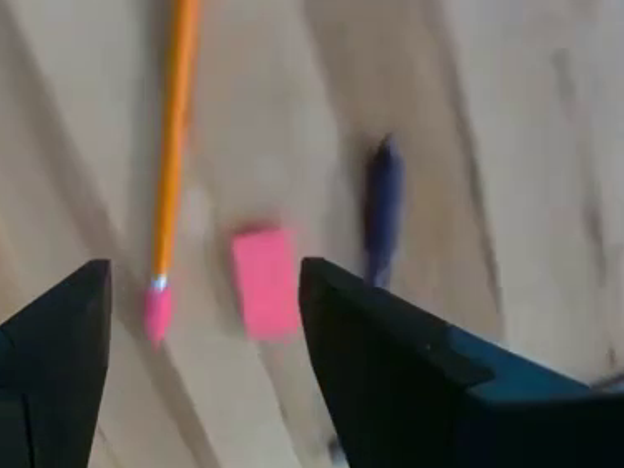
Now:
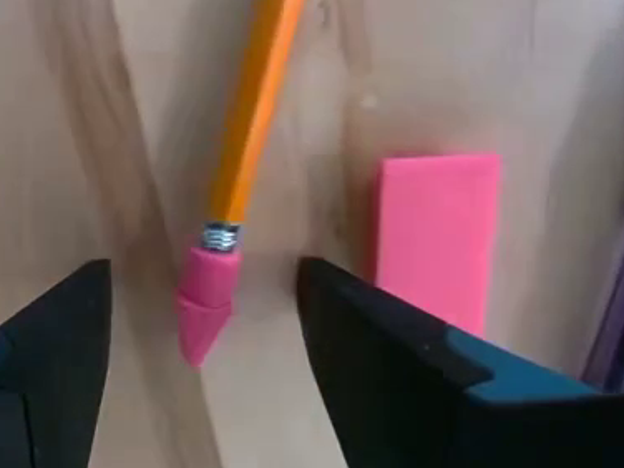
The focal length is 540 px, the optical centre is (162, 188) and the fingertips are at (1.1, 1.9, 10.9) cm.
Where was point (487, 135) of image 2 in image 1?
[284, 215]
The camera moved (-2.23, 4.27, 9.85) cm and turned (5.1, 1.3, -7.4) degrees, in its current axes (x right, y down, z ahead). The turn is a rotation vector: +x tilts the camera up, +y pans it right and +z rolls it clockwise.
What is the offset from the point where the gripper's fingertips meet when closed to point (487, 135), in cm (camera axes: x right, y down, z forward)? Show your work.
Match in image 1: (284, 215)
Lens distortion: small
Without the rotation = (284, 215) rotated by (-5.1, -1.3, 7.4) degrees = (265, 278)
Shift in x = 265 - 487 = -222 px
Pixels from centre = 265 - 162 = 103 px
Depth = (focal length × move right - pixels from centre × move ahead) / shift = (540 × (-2.23) - 103 × 9.85) / (-222) = (-1204.2 - 1014.55) / (-222) = -2218.75 / (-222) = 10.0 cm
Right of the camera = (x - centre x) × depth / focal length = (487 - 162) × 10.0 / 540 = 6.0 cm
Down from the camera = (y - centre y) × depth / focal length = (135 - 188) × 10.0 / 540 = -1.0 cm
Offset = (right, down, depth) - fingertips = (6.0, -1.0, 10.0) - (1.1, 1.9, 10.9) = (4.9, -2.9, -0.9) cm
Would the fingertips close on that exact spot? no
